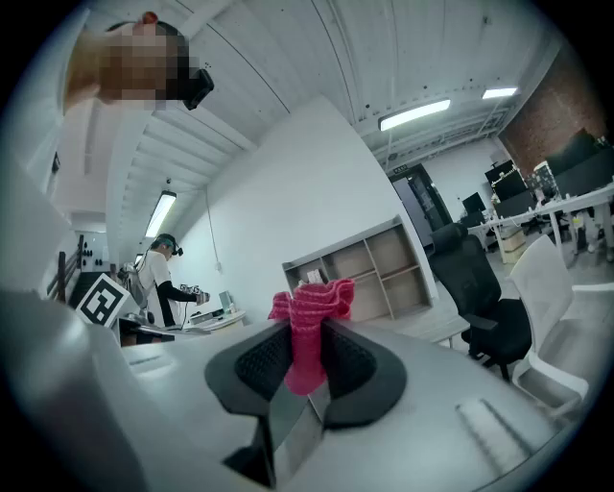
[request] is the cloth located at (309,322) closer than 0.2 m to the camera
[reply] yes
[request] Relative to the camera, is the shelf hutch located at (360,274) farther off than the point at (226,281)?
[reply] no
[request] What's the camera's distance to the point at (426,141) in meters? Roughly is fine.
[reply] 2.3 m
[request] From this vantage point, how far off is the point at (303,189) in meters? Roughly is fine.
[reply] 1.2 m
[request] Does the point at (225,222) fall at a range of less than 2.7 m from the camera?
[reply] yes
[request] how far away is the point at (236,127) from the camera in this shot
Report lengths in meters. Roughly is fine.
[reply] 1.2 m
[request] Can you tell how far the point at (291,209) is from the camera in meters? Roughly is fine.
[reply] 1.2 m
